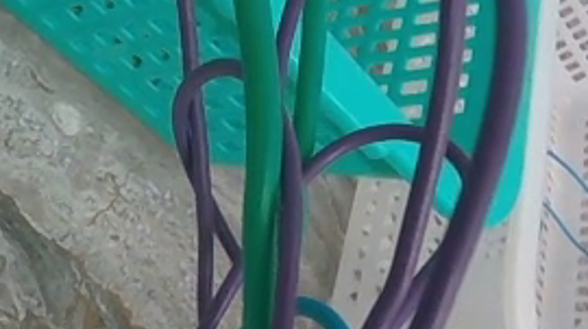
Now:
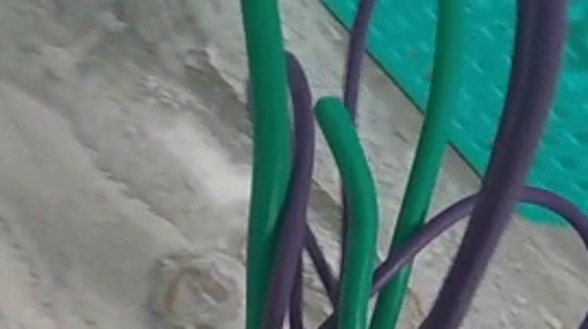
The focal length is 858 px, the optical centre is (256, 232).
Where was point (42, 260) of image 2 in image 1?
out of view
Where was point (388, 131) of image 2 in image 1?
[29, 82]
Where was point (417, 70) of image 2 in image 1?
[45, 15]
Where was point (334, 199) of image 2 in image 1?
out of view
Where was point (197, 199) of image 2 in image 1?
out of view
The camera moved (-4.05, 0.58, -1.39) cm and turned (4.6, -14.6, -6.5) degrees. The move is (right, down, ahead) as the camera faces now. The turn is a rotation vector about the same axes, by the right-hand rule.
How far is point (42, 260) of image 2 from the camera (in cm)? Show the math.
Same point in image 1: out of view, so can't triangulate
Depth by eye ≈ 20.6 cm
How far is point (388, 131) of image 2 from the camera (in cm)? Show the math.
Same point in image 1: (29, 82)
Lens distortion: small
Without the rotation = (29, 82) rotated by (-4.6, 14.6, 6.5) degrees = (267, 144)
Shift in x = 267 - 388 = -121 px
Pixels from centre = 267 - 256 = 11 px
Depth = (focal length × move right - pixels from centre × move ahead) / shift = (858 × (-4.05) - 11 × (-1.39)) / (-121) = (-3474.9 - (-15.29)) / (-121) = -3459.61 / (-121) = 28.6 cm
